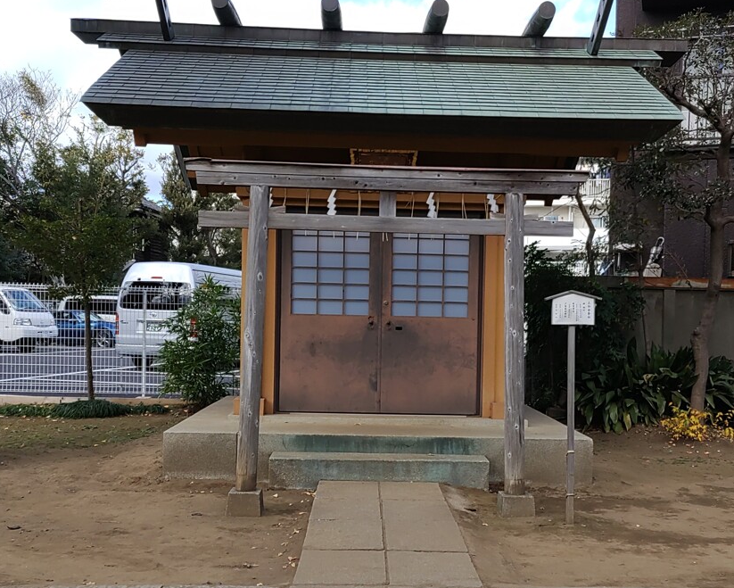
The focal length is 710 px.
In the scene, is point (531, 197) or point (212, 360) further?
point (212, 360)

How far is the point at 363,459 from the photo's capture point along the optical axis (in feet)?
21.7

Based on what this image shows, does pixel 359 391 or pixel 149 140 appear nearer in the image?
pixel 149 140

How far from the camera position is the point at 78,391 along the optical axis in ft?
39.0

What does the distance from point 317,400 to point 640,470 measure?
3708mm

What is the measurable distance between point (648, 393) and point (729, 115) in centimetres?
380

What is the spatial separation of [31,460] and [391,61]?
19.0 feet

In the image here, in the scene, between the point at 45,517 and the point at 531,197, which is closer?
the point at 45,517

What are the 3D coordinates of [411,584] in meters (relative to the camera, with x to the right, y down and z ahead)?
(0.27, 1.77, 4.26)

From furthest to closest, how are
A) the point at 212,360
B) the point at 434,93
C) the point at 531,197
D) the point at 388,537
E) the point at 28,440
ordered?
the point at 212,360, the point at 28,440, the point at 531,197, the point at 434,93, the point at 388,537

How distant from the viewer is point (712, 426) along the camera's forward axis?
9320 mm

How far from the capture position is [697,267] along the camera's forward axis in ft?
39.5

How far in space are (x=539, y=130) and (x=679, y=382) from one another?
5.12 metres

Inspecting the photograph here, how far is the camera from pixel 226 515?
583 centimetres

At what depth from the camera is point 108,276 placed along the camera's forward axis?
1082 centimetres

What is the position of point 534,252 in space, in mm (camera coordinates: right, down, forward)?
(2524, -617, 10600)

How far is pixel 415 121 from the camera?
20.2ft

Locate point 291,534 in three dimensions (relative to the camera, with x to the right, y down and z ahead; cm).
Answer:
(-58, 183, 539)

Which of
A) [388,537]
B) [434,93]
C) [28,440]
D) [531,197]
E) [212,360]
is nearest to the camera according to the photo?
[388,537]

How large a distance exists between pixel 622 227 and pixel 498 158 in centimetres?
338

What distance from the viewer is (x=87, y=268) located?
34.7ft

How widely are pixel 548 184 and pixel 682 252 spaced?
7345 mm

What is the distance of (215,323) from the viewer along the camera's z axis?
10.9m
